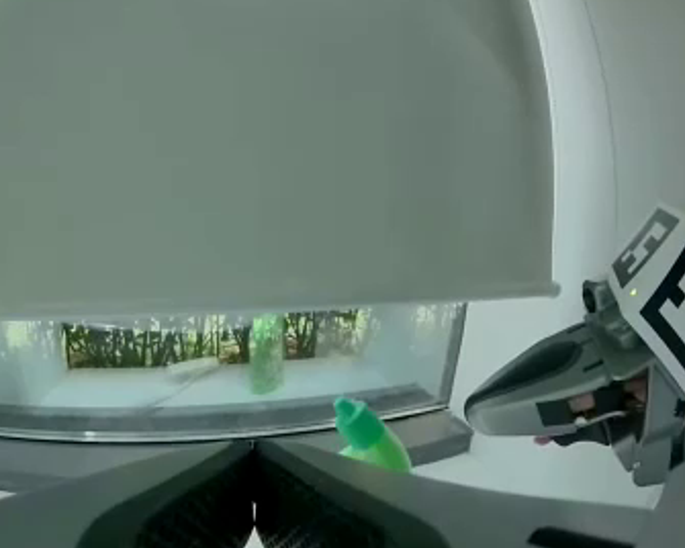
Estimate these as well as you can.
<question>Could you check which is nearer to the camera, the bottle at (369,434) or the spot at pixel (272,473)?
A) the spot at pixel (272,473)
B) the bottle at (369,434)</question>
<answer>A)</answer>
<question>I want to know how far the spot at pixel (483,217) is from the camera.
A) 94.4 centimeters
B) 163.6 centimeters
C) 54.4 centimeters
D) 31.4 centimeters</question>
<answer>D)</answer>
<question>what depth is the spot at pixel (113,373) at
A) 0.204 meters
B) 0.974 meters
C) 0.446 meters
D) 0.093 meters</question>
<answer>C)</answer>
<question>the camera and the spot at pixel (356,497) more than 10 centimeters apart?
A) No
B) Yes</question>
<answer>A)</answer>
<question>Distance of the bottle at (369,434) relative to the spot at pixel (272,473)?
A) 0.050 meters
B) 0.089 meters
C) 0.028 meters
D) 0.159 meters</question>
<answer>D)</answer>
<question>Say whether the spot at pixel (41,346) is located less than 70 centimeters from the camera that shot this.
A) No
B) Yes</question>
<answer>B)</answer>
